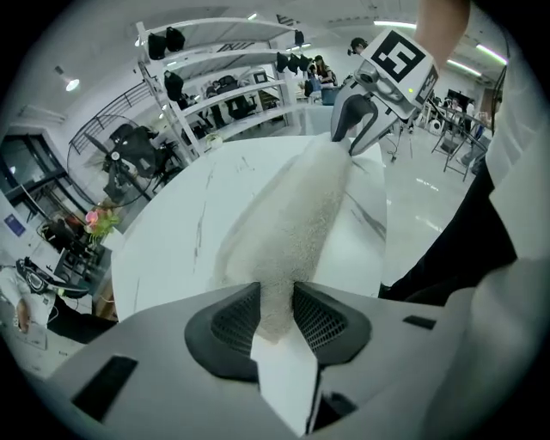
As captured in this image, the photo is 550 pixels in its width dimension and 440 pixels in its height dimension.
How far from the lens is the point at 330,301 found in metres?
0.072

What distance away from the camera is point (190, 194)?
0.323 meters

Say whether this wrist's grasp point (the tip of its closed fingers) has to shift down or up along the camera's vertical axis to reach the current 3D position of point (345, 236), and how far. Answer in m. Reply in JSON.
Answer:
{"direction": "up", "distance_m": 0.032}

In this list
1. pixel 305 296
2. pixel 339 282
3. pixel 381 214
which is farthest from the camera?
pixel 381 214

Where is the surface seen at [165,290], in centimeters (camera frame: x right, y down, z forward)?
(-18.2, 11.7, 16.0)

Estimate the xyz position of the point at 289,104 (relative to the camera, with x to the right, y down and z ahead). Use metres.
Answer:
(0.243, -2.119, 1.901)

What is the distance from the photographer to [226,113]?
202.8 centimetres

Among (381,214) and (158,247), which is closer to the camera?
(381,214)

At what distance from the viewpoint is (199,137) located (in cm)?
192.9

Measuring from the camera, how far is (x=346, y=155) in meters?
0.192

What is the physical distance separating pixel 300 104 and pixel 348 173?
2444 millimetres

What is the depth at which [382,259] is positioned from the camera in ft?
0.403

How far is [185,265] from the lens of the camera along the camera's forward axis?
183 millimetres

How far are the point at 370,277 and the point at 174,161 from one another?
2674mm

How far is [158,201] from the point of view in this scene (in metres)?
0.368

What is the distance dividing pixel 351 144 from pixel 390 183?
155.3 cm

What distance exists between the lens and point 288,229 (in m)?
0.141

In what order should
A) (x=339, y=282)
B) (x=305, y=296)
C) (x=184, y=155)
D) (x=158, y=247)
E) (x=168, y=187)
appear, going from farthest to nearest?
(x=184, y=155), (x=168, y=187), (x=158, y=247), (x=339, y=282), (x=305, y=296)

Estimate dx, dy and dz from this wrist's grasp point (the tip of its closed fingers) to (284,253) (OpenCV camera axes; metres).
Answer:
(0.001, -0.019, 0.018)

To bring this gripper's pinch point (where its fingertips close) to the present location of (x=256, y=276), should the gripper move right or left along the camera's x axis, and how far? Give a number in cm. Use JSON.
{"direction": "left", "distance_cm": 2.6}

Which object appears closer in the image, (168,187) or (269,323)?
(269,323)

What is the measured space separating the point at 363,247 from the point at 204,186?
1.240 ft

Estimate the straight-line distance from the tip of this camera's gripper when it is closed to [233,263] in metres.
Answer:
0.055

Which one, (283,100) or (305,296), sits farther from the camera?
(283,100)

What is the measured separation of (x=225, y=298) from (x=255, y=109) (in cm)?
325.6

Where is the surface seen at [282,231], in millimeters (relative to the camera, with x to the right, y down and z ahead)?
(7, 12, 139)

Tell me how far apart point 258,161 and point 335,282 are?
32.5 cm
